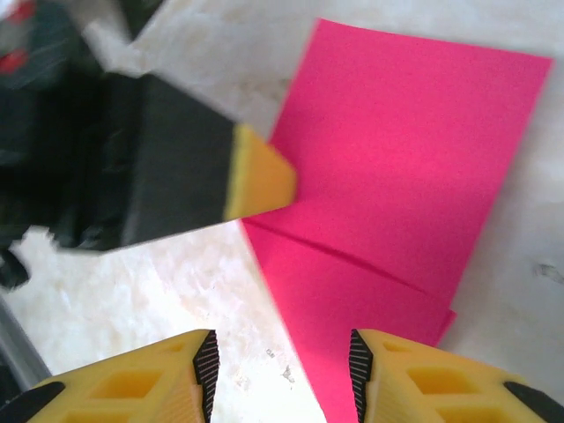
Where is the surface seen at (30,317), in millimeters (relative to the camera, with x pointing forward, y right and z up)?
(335, -246, -100)

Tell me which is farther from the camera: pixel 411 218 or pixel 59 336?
pixel 59 336

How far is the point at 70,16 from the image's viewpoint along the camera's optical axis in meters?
0.093

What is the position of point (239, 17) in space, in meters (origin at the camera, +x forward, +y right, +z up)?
(0.275, -0.034, 0.158)

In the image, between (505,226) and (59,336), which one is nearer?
(505,226)

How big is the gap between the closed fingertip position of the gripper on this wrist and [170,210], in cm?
5.7

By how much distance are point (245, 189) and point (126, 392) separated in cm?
7.3

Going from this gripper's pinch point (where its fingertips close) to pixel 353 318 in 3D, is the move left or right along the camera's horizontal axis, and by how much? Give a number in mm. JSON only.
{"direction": "right", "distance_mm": 30}

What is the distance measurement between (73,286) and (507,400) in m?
0.337

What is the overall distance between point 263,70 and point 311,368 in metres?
0.194

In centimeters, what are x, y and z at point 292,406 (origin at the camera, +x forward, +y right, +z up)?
(17.4, 0.5, -9.7)

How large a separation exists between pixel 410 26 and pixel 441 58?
0.050m

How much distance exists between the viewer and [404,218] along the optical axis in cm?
14.6

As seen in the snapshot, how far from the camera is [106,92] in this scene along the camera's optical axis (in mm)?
121

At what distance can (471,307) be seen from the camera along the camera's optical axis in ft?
0.469

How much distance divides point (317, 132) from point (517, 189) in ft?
0.290

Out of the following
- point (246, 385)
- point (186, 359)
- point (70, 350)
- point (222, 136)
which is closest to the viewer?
point (186, 359)

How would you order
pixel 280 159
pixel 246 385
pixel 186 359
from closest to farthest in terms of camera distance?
pixel 186 359 → pixel 280 159 → pixel 246 385

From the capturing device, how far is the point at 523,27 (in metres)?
0.158

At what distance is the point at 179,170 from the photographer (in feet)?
0.382

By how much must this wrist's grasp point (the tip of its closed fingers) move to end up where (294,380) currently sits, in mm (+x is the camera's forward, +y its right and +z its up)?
(83, 6, -49)

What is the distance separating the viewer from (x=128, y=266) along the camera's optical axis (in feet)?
0.892

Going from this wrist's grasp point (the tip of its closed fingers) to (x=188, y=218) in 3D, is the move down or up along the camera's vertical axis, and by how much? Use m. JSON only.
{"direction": "up", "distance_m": 0.034}

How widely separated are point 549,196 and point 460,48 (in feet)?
0.245

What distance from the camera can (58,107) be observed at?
0.327 feet

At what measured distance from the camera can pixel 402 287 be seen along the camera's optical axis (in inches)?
5.65
